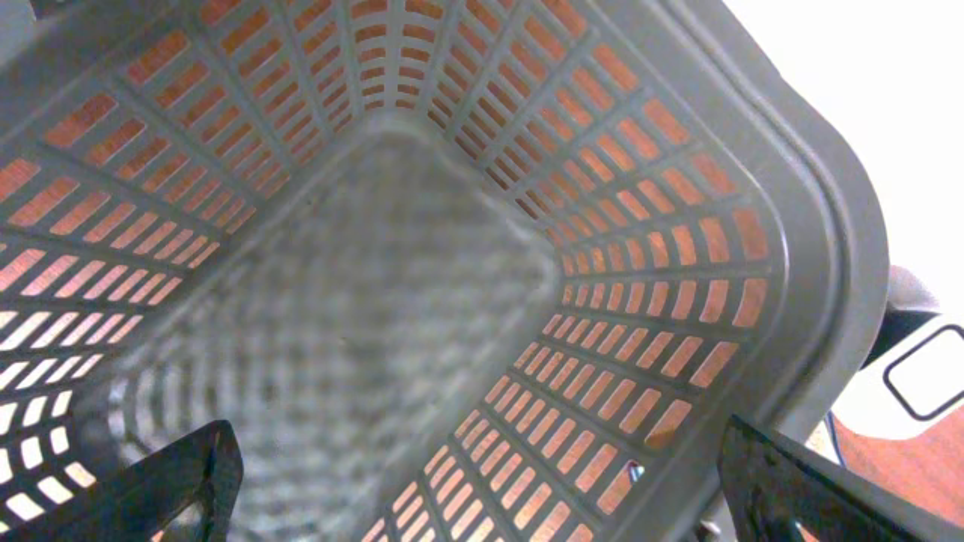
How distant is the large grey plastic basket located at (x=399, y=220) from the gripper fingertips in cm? 32.9 cm
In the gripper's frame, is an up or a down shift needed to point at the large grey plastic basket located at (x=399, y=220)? down
